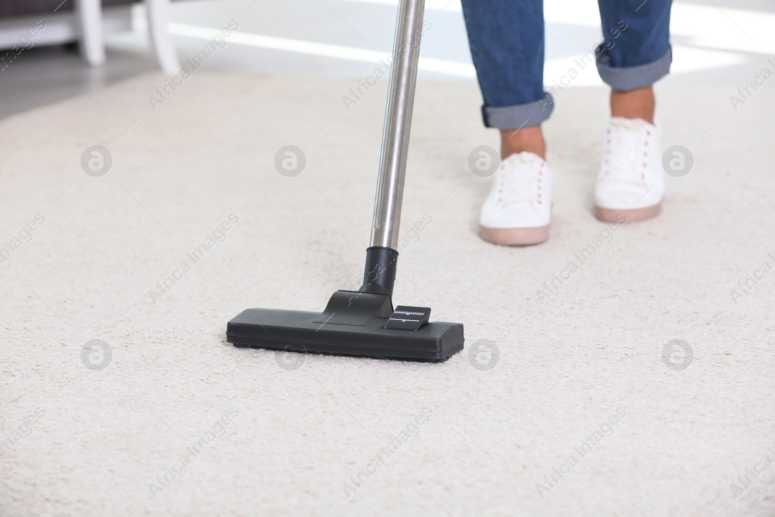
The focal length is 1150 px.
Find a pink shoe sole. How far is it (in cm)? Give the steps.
Location: (627, 213)
Edge pixels: (595, 215), (658, 211)
Size in the image = √((658 − 595)² + (215 − 211)²) = 63 px
Real size ≈ 9.4 cm
Depth = focal length × real size ÷ size in the image = 1150 × 9.4 ÷ 63 = 171.6 cm
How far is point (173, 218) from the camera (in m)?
1.744
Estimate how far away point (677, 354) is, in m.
1.308
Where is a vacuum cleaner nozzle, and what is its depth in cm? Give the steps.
Location: (354, 323)
Edge pixels: (226, 325), (459, 323)
Size in the image = √((459 − 226)² + (325 − 323)²) = 233 px
Real size ≈ 26.5 cm
Depth = focal length × real size ÷ size in the image = 1150 × 26.5 ÷ 233 = 130.8 cm
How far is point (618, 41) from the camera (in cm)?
166.6
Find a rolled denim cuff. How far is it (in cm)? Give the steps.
Location: (632, 72)
Edge pixels: (597, 72), (670, 70)
Size in the image = √((670 − 597)² + (72 − 70)²) = 73 px
Real size ≈ 10.6 cm
Depth = focal length × real size ÷ size in the image = 1150 × 10.6 ÷ 73 = 167.0 cm
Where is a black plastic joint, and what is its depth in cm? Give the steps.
Location: (379, 271)
Edge pixels: (376, 292), (383, 247)
Size in the image = √((383 − 376)² + (292 − 247)²) = 46 px
Real size ≈ 5.3 cm
Depth = focal length × real size ÷ size in the image = 1150 × 5.3 ÷ 46 = 132.5 cm
